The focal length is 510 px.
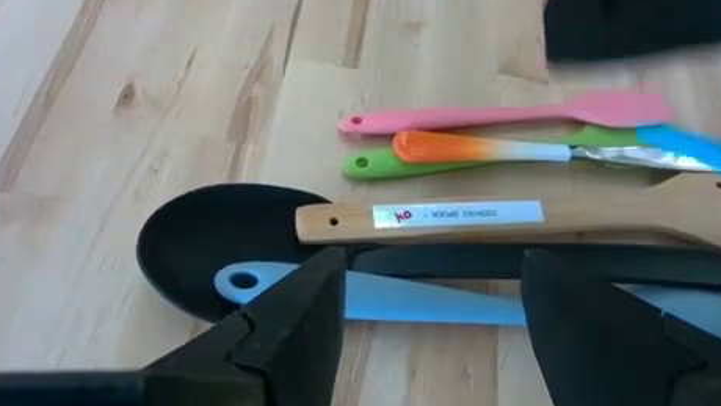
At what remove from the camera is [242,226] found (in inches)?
9.80

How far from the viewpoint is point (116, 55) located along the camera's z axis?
1.019ft

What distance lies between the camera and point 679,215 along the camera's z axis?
0.899 feet

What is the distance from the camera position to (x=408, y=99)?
0.316 m

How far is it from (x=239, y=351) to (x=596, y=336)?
0.168 ft

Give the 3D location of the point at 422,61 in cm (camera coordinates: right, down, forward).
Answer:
(4.1, -9.3, 33.0)

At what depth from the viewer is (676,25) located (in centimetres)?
8.9

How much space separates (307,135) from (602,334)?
243 mm

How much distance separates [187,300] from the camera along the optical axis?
0.229 meters

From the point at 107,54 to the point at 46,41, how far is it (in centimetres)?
3.7

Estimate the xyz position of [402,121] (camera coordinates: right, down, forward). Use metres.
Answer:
(0.025, -0.049, 0.300)

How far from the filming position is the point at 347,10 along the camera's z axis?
34.4cm

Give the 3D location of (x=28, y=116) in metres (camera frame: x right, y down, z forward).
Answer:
(-0.183, -0.048, 0.288)

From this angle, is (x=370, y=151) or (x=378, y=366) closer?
(x=378, y=366)

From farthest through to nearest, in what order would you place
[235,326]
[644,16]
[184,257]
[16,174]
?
[16,174], [184,257], [644,16], [235,326]

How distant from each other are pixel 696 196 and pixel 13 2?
1.404 feet

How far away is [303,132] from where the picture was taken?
300 mm

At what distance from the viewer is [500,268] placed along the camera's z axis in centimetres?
25.4

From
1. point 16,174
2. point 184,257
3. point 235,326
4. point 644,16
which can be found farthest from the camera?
point 16,174

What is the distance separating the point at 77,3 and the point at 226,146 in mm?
145

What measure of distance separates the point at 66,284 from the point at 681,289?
12.23 inches

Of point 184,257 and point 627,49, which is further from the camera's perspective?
point 184,257
